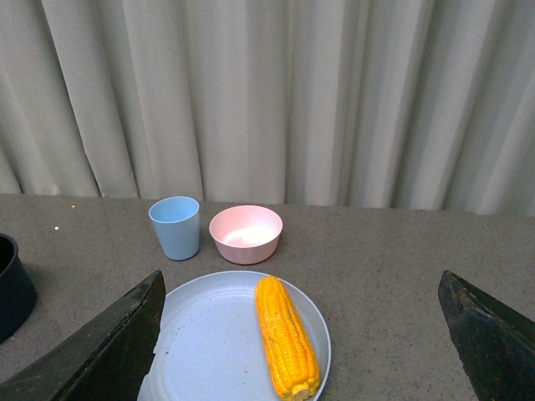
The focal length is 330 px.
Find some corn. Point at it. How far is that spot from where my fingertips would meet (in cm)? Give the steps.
Where the fingertips would meet: at (294, 279), depth ≈ 10.0 cm
Corn: at (292, 362), depth ≈ 33.0 cm
Forward = object depth - fingertip depth = 33.0 - 10.0 = 23.0 cm
Right of the fingertips ≈ 1.7 cm
Down from the fingertips ≈ 13.6 cm
Straight-line distance = sqrt(forward^2 + right^2 + down^2) = sqrt(23.0^2 + 1.7^2 + 13.6^2) = 26.8 cm
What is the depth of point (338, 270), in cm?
51.6
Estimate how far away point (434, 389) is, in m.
0.352
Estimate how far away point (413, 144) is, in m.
0.647
